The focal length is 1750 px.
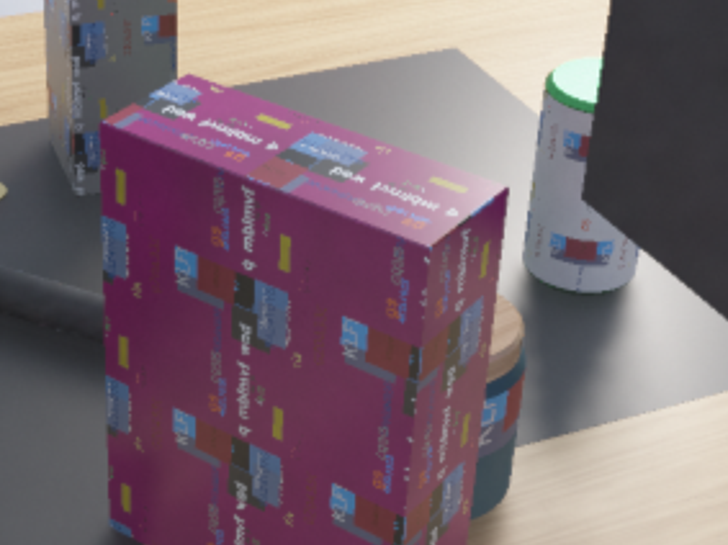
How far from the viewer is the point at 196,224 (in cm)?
69.6

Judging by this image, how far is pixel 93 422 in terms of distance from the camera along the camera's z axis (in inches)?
34.76

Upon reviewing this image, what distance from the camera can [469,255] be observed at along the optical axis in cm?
66.6

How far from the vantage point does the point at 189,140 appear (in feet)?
2.272

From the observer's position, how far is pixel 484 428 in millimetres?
801

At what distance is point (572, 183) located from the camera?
973 mm
